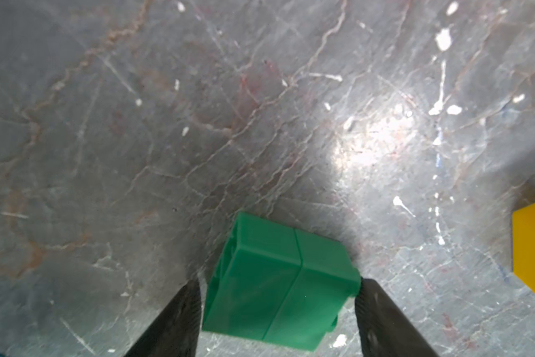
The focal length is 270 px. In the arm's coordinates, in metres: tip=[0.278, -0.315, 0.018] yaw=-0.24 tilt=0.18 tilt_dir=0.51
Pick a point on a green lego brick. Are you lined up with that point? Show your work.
Green lego brick: at (278, 283)
Where the gripper would land: (279, 299)
Offset right in the picture ≈ -0.002 m
Offset up in the picture ≈ 0.020 m
Picture right, in the arm's axes = (cos(yaw), sin(yaw)) = (cos(-0.24), sin(-0.24)) = (0.971, -0.238)
Picture up, in the arm's axes = (-sin(yaw), cos(yaw)) = (0.238, 0.971)
Move = offset right · picture right + offset up · picture up = -0.002 · (0.971, -0.238) + 0.020 · (0.238, 0.971) = (0.003, 0.020) m
New position = tip + move = (0.278, -0.315) + (0.003, 0.020) = (0.281, -0.295) m
Distance to move = √(0.003² + 0.020²) = 0.02022 m
Lined up (within 0.02 m)? 0.02022 ≥ 0.02, so no
